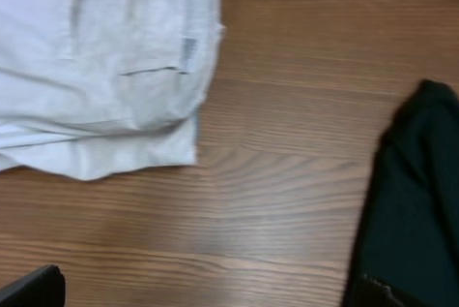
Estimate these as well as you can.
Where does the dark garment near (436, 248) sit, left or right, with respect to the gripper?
Confirmed: right.

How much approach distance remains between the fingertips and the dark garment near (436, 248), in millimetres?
The dark garment near (436, 248): 205mm.

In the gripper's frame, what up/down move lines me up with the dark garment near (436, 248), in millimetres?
The gripper should go 157mm down.

